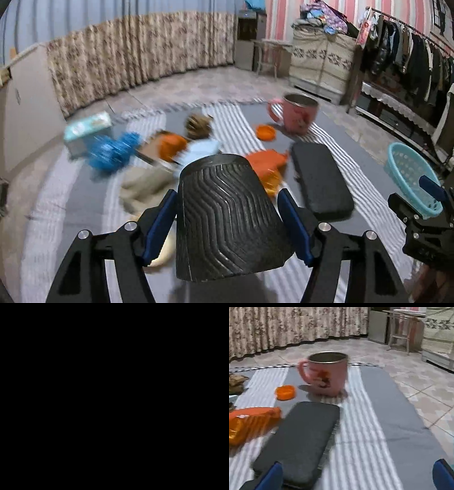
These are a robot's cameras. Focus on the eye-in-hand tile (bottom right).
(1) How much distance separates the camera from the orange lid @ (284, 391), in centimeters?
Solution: It's 35.6 cm away.
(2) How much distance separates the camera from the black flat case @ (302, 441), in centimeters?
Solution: It's 22.4 cm away.
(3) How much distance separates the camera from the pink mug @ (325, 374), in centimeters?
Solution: It's 31.7 cm away.
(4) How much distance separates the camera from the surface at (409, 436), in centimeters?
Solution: It's 25.2 cm away.
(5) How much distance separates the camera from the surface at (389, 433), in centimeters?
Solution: It's 25.9 cm away.
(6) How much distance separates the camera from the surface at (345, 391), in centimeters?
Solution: It's 36.5 cm away.
